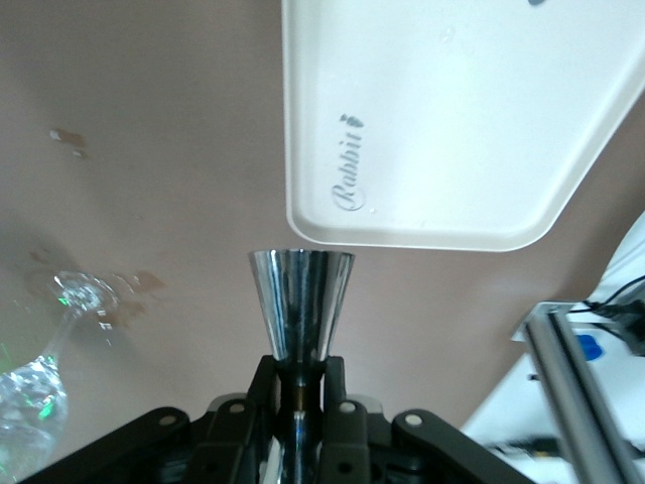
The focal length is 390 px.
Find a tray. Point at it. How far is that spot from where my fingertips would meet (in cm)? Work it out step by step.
Where the fingertips would meet: pixel (301, 394), depth ≈ 16.4 cm
Tray: pixel (454, 112), depth ≈ 26.6 cm
Ahead = object depth − fingertip depth = 26.6 − 16.4 = 10.2 cm
Right of the fingertips ≈ 9.8 cm
Down from the fingertips ≈ -15.4 cm
Distance = √(ahead² + right² + down²) = √(10.2² + 9.8² + (-15.4)²) = 20.9 cm
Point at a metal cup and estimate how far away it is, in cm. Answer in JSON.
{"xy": [299, 304], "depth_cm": 13.8}
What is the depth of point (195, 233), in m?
0.357
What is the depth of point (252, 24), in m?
0.229
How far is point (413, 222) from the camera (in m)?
0.341
